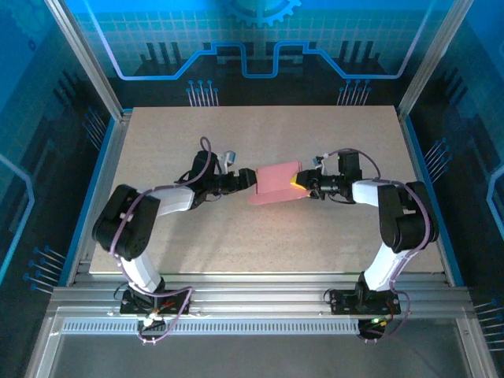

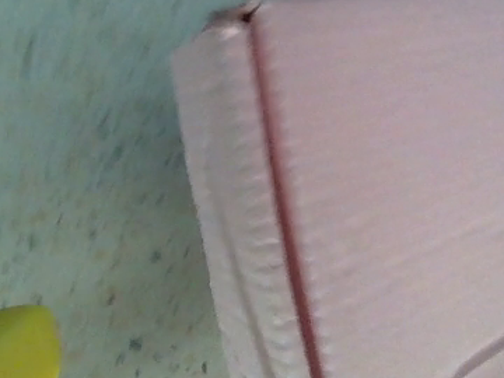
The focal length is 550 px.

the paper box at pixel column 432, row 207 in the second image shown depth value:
138 mm
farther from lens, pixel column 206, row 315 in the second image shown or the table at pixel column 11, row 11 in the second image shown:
pixel column 206, row 315 in the second image shown
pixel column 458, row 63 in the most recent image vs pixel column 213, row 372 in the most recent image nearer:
pixel column 458, row 63 in the most recent image
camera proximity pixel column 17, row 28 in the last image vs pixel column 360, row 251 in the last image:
pixel column 360, row 251 in the last image
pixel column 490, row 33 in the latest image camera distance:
147 mm
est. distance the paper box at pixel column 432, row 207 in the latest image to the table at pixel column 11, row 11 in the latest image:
125 mm
